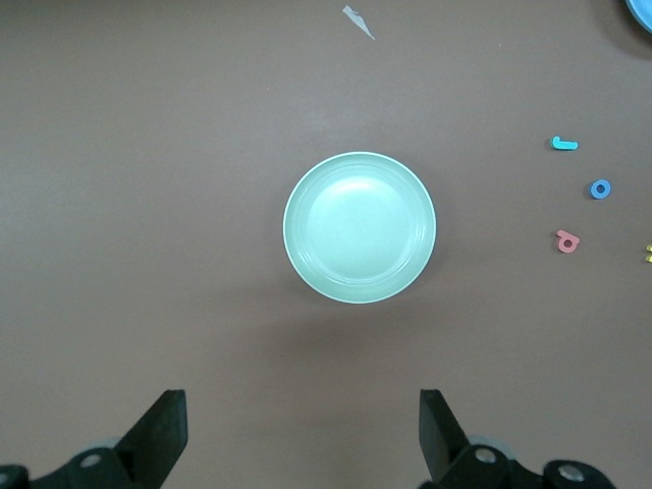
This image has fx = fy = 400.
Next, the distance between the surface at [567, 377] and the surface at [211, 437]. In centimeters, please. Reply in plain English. roughly 52.9 centimetres
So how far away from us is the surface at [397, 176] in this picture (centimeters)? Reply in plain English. It's 51.2 centimetres away.
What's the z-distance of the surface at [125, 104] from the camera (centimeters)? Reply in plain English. About 51.9 centimetres from the camera.
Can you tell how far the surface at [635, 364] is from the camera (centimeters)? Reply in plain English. It's about 55.5 centimetres away.
